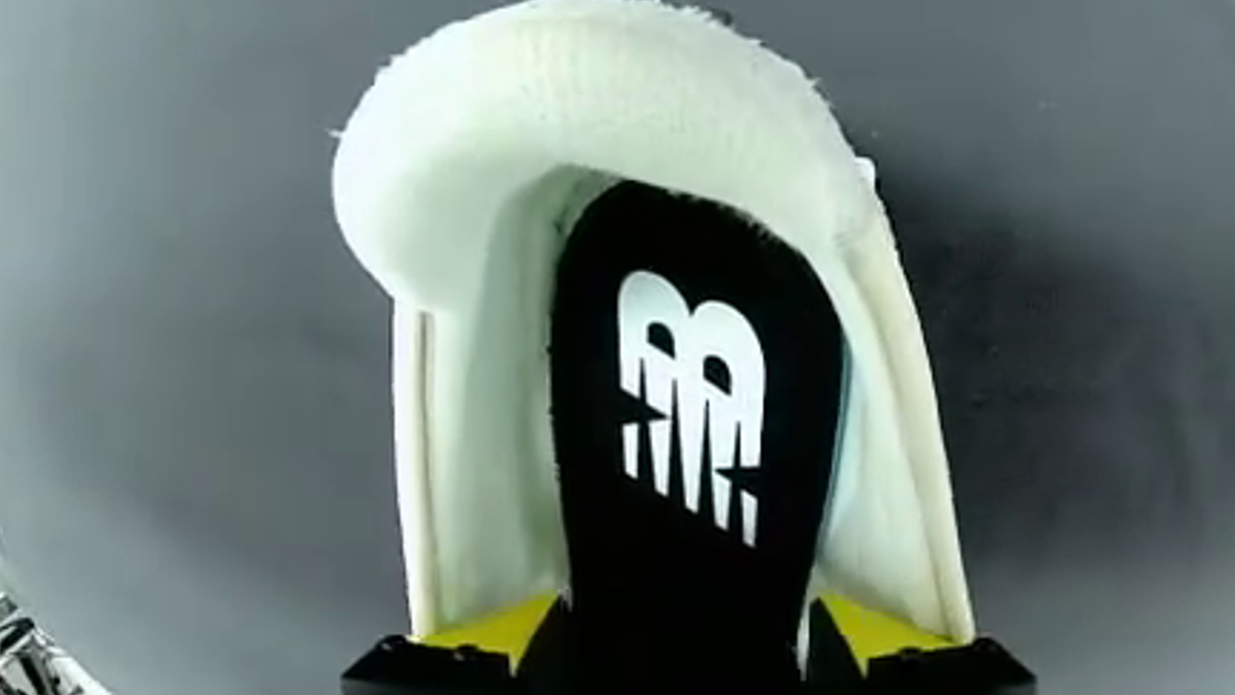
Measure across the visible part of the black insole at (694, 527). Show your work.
Actual span ≈ 5.3 cm
Edge pixels: (567, 527), (819, 527)
Span in the image = 819 - 567 = 252 px
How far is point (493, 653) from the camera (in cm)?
7.8
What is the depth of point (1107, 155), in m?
0.134
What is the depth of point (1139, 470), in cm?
15.8
